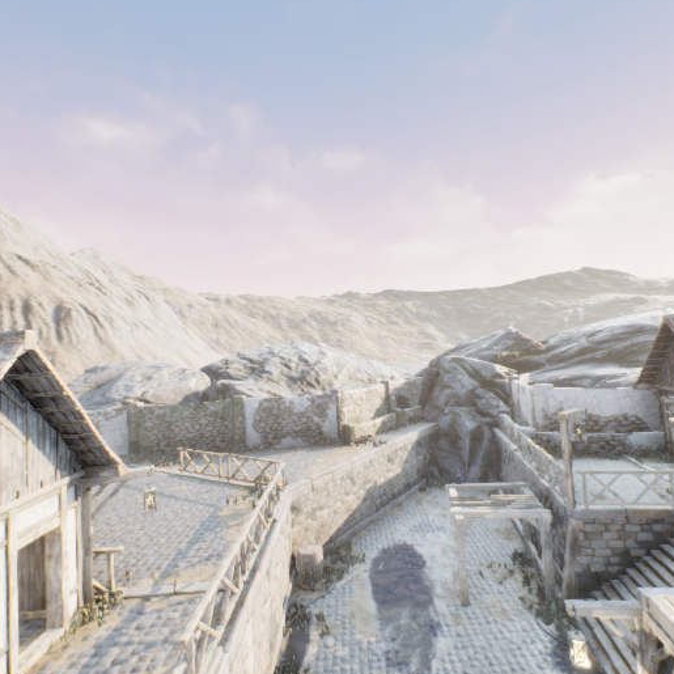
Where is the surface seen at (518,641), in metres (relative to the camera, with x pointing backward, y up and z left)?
(-12.13, -8.86, -5.32)

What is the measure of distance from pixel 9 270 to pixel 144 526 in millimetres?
57319

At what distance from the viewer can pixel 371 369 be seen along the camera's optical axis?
40.0 meters

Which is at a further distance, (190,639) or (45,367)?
(45,367)

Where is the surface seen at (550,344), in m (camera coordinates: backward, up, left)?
(-36.48, -0.74, -19.08)

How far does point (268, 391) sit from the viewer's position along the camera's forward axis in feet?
96.7

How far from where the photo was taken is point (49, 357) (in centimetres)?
4585

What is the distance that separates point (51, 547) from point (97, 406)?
20.2 metres

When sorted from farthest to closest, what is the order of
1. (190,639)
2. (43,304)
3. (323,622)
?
(43,304) > (323,622) > (190,639)

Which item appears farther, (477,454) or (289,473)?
(477,454)

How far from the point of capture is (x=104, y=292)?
6854cm

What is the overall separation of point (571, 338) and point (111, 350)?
50.3 metres

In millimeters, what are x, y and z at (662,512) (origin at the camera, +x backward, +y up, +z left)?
(-12514, -5385, -10013)

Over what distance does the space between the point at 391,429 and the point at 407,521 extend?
25.4ft

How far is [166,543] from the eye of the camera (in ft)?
42.7

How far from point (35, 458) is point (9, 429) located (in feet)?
2.91

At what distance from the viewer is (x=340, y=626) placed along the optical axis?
13.6 m

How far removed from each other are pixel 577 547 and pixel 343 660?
311 inches

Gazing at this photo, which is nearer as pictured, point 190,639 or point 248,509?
point 190,639

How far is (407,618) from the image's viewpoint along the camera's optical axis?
1367 cm

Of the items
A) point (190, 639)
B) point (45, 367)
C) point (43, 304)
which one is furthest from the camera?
point (43, 304)

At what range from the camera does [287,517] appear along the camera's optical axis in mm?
16237

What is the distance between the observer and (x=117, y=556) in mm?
12409
